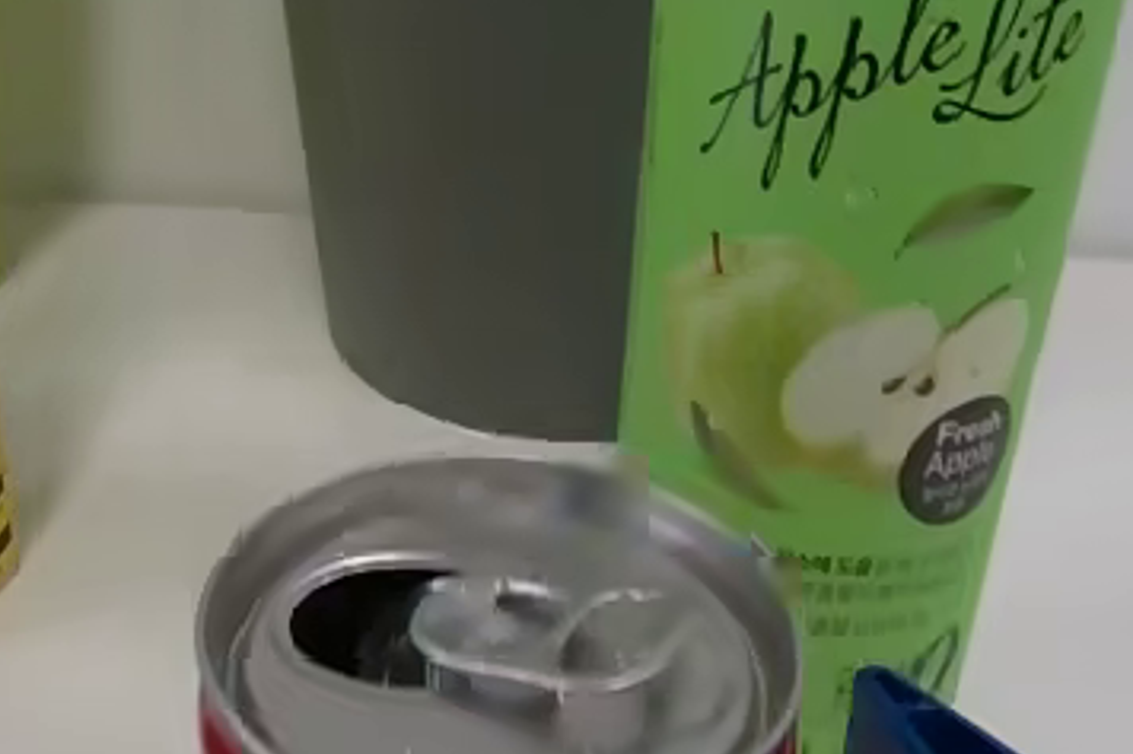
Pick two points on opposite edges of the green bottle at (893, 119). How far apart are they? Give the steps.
Real size ≈ 6.0 cm
Opposite edges: (652, 66), (1084, 161)
Size in pixels = √((1084 − 652)² + (161 − 66)²) = 442 px
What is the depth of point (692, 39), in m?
0.171
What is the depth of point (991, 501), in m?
0.191
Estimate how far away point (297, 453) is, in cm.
34.0
